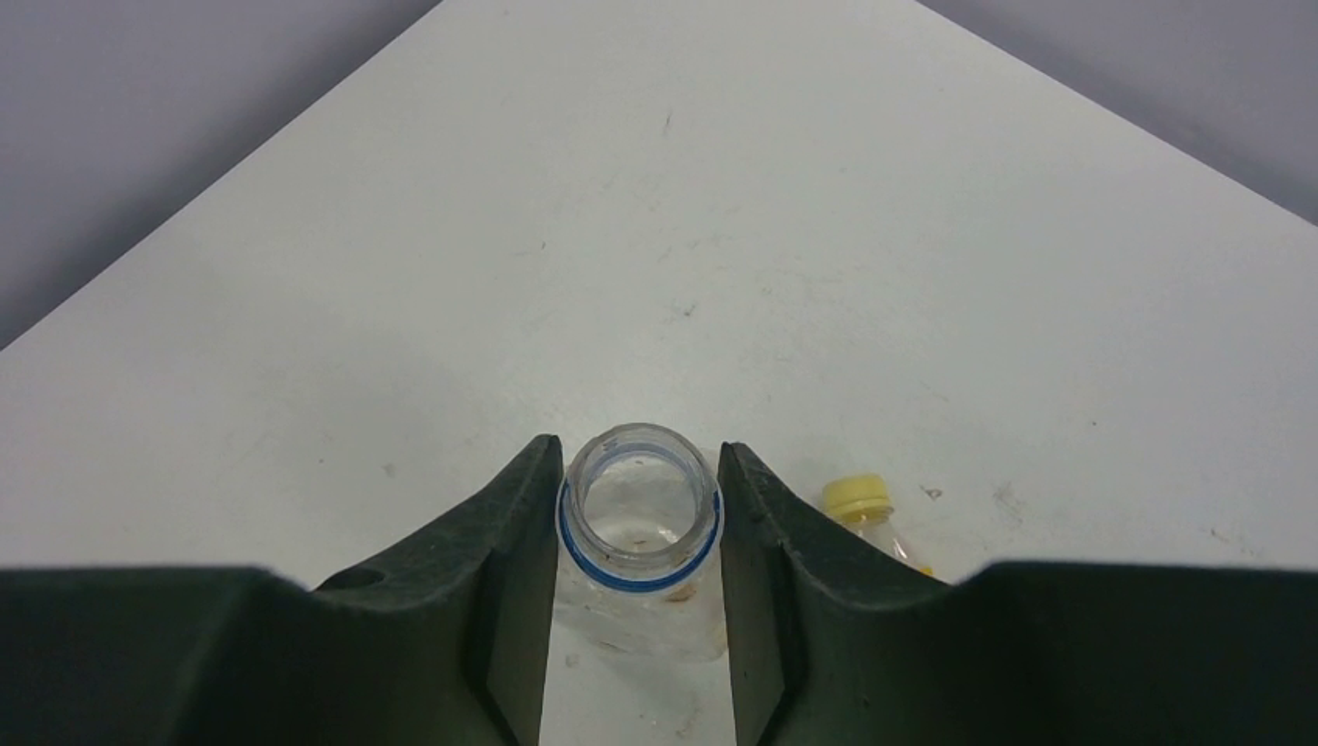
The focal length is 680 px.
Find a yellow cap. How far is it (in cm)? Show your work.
Pixel: (858, 501)
Edge pixels: (822, 502), (889, 495)
Apparent size = sqrt((889 - 822)^2 + (502 - 495)^2) = 67 px
Physical size: about 3.0 cm
Distance from the camera = focal length * physical size / apparent size = 680 * 3.0 / 67 = 30.4 cm
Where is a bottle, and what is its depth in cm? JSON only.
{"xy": [619, 498], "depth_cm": 12.2}
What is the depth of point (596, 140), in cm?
42.8
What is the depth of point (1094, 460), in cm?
34.8
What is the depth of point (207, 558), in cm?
34.3
